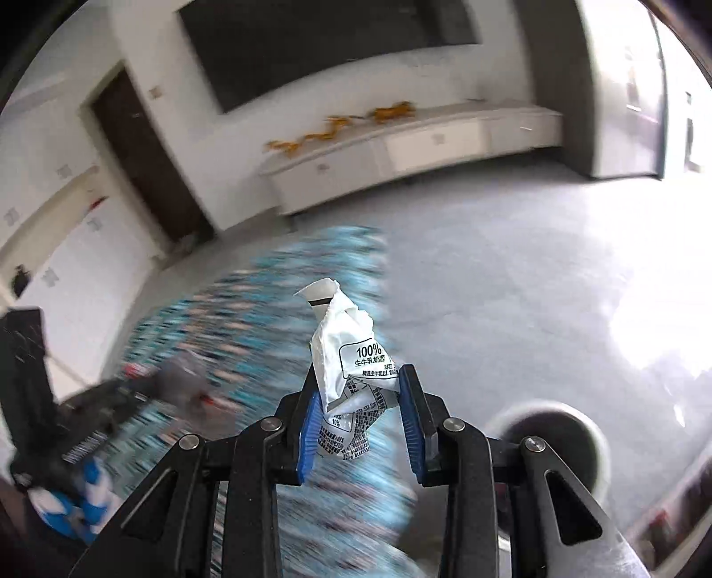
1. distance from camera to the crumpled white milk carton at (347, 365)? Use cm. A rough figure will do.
Approx. 10 centimetres.
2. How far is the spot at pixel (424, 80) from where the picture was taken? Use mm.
Approx. 1176 millimetres.
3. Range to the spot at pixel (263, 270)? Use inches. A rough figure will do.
Approx. 17 inches.
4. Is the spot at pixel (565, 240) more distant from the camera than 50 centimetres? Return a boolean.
True
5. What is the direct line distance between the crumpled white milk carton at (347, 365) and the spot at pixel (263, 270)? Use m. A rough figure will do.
Approx. 0.38 metres.
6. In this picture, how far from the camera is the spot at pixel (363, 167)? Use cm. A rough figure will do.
Approx. 130 centimetres.
